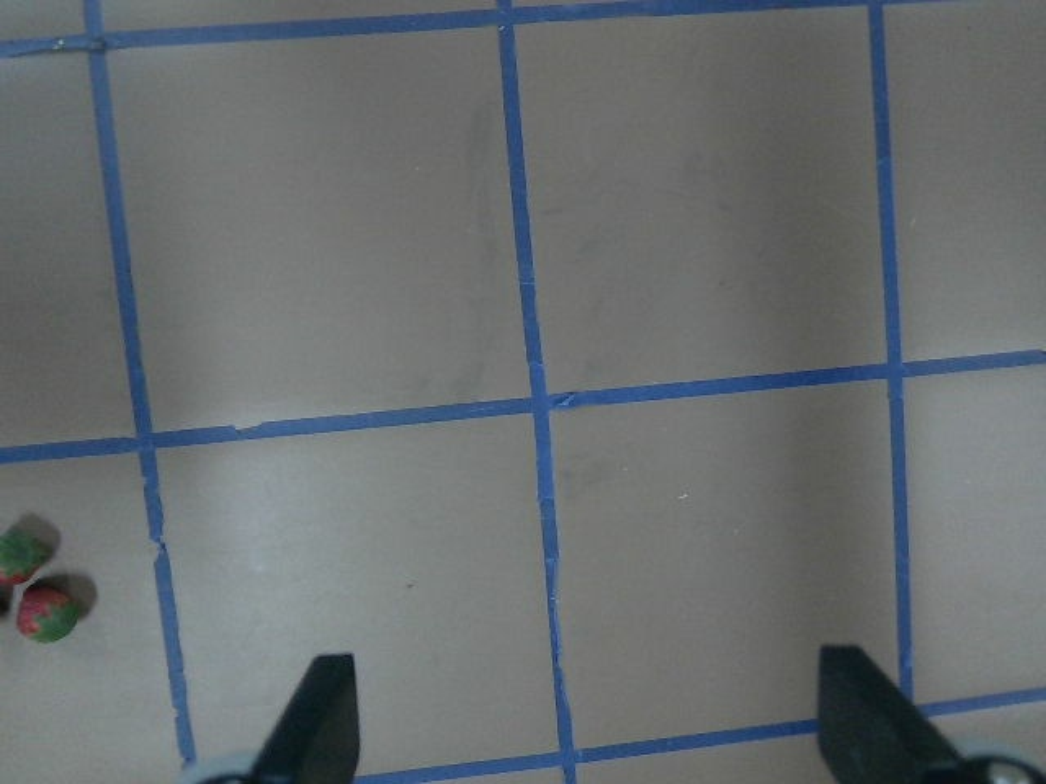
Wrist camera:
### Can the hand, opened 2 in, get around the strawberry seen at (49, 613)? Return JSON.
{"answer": true}

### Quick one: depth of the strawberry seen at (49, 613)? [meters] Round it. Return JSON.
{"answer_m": 0.44}

